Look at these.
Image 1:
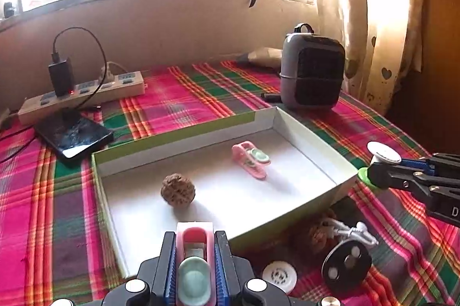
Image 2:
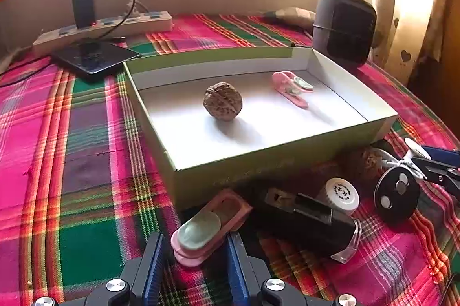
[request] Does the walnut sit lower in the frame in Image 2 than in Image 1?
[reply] No.
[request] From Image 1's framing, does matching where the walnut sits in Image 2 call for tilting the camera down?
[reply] Yes.
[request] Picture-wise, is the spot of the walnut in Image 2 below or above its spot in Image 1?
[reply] Above.
